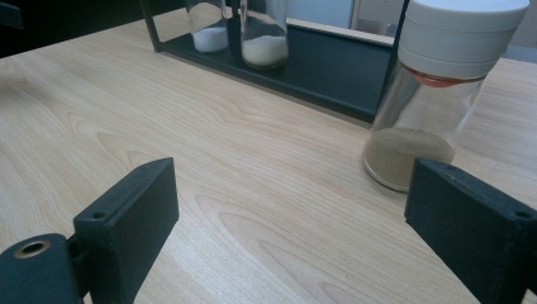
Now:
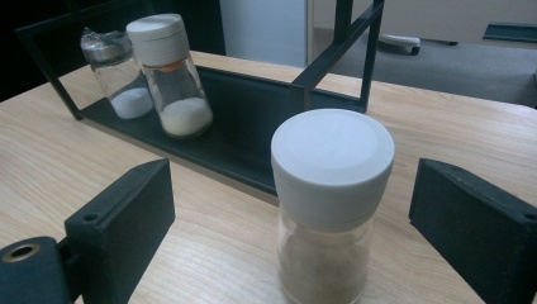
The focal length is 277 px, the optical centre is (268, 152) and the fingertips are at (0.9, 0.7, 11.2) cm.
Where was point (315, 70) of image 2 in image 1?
out of view
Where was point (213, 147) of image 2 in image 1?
[289, 77]
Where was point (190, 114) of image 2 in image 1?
[272, 45]
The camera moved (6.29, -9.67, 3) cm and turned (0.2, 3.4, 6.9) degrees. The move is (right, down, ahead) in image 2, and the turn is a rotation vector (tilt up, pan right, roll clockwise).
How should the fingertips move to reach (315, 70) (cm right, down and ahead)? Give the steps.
In image 1: out of view, so can't triangulate
Depth by eye ≈ 18.1 cm
Right of the camera = (x - centre x) × depth / focal length = (315 - 268) × 18.1 / 277 = 3.1 cm
Down from the camera = (y - centre y) × depth / focal length = (70 - 152) × 18.1 / 277 = -5.4 cm
From the fingertips = (right, down, depth) - fingertips = (3.1, -5.4, 18.1) - (0.9, 0.7, 11.2) = (2.2, -6.1, 6.9) cm
Would the fingertips close on that exact spot? no
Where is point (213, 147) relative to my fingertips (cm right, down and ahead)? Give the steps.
In image 1: (289, 77)
Lens distortion: small
Corrected for the turn = (289, 77) rotated by (-0.2, -3.4, -6.9) degrees = (263, 77)
Shift in y = 77 - 147 = -70 px
Pixels from centre = 77 - 152 = -75 px
Depth = (focal length × move down - pixels from centre × move ahead) / shift = (277 × (-9.67) - (-75) × 3) / (-70) = (-2678.59 - (-225)) / (-70) = -2453.59 / (-70) = 35.1 cm
Right of the camera = (x - centre x) × depth / focal length = (213 - 268) × 35.1 / 277 = -7.0 cm
Down from the camera = (y - centre y) × depth / focal length = (147 - 152) × 35.1 / 277 = -0.6 cm
From the fingertips = (right, down, depth) - fingertips = (-7.0, -0.6, 35.1) - (0.9, 0.7, 11.2) = (-7.9, -1.3, 23.9) cm
Would the fingertips close on that exact spot? no
